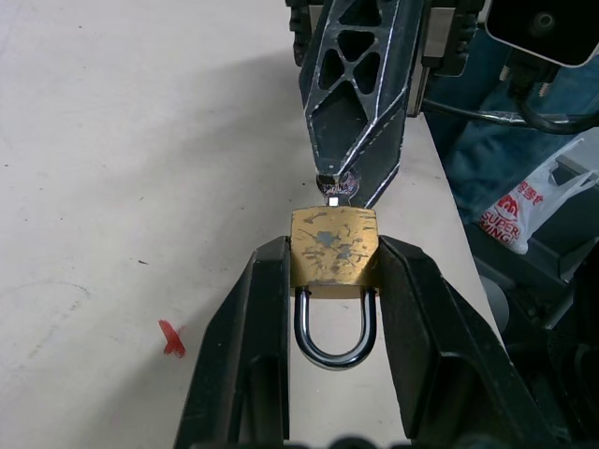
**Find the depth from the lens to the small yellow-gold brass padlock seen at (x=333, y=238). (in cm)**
roughly 9.4 cm

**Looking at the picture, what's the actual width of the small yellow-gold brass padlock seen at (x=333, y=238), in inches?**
roughly 0.9 in

